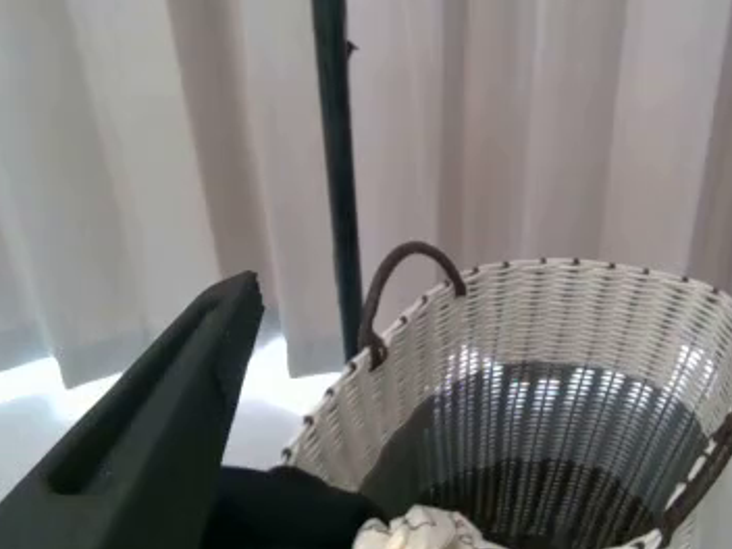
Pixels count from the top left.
greater camera distance (the point at (639, 198), the point at (71, 373)) - The point at (71, 373).
the point at (21, 144) depth (from camera) - 113.6cm.
the point at (244, 40) depth (from camera) - 101.8cm.
range the point at (21, 144) to the point at (654, 159) - 100.8cm.
real distance the point at (446, 186) to the point at (244, 40) - 37.0cm.
